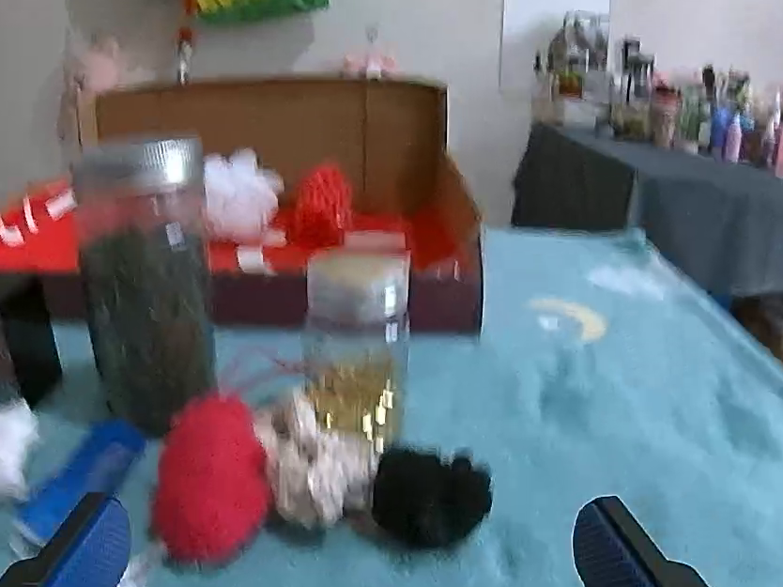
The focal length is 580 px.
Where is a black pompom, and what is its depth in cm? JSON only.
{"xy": [429, 484], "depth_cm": 18.3}
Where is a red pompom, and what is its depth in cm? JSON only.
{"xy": [208, 484], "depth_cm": 18.4}
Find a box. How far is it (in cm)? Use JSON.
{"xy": [373, 155], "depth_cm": 54.1}
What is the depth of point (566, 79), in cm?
129.2
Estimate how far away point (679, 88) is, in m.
1.110
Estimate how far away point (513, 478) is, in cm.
22.8
